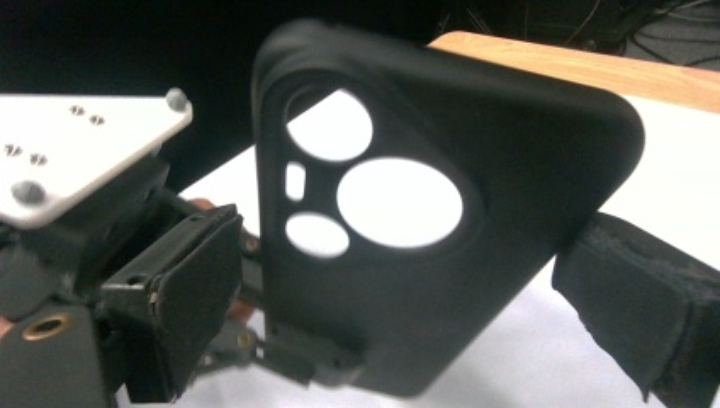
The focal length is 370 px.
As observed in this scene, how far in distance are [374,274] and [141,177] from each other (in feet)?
0.291

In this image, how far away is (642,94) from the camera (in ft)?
1.211

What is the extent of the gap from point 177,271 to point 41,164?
0.235 ft

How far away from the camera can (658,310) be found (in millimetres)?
64

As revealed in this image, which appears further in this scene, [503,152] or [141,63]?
[141,63]

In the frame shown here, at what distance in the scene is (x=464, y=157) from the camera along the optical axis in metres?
0.068

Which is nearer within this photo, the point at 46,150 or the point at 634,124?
the point at 634,124

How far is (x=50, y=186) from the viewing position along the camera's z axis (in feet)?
0.323

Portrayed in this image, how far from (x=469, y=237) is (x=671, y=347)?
0.126 ft

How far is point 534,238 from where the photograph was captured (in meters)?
0.078

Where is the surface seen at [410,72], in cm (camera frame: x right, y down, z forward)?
(0.8, -2.2, 6.1)

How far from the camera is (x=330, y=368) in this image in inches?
5.46

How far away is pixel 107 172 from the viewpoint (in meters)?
0.104

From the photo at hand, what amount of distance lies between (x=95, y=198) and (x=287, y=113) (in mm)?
91

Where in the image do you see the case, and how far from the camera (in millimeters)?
(442, 281), 108 millimeters

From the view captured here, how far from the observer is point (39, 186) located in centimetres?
9.7

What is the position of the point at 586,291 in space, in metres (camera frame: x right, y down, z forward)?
(0.049, 0.019, 0.079)

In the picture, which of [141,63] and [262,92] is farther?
[141,63]
